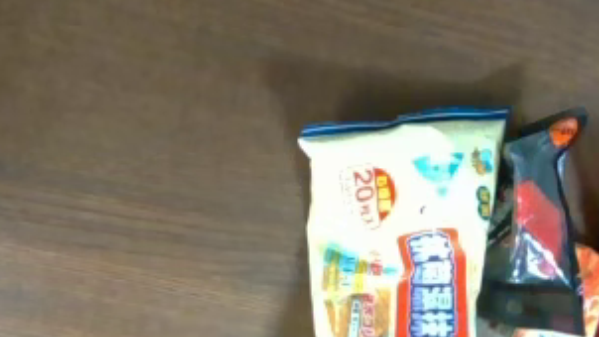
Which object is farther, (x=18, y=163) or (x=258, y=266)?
(x=258, y=266)

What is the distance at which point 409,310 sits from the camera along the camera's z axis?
1.255ft

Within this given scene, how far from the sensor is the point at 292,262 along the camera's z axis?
41.0 centimetres

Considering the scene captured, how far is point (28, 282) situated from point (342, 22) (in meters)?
0.25

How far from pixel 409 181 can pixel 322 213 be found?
0.180 feet

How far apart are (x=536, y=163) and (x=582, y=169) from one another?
6.5cm

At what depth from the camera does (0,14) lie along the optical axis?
1.192ft

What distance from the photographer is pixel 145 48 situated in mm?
378

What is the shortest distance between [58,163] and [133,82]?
0.216 feet

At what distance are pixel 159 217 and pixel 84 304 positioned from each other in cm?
7.0

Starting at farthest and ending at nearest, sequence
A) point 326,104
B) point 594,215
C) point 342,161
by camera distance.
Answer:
point 594,215 → point 326,104 → point 342,161

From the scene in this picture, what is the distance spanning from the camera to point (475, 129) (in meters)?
0.39

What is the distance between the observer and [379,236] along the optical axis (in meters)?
0.38

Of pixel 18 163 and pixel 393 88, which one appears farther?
pixel 393 88

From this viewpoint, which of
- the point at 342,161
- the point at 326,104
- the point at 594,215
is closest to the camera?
the point at 342,161

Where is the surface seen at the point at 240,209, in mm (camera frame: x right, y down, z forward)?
(-36, 25, 401)

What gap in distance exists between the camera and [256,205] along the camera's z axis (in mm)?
402

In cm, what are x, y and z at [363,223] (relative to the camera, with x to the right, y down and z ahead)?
(3.7, 3.2, 38.1)

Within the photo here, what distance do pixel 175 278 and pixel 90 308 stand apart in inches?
2.13

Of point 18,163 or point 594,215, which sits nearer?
point 18,163

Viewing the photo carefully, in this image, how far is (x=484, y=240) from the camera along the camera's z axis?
380 mm

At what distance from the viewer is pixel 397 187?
0.38 meters

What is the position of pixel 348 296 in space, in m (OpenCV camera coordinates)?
(0.029, 0.076, 0.388)
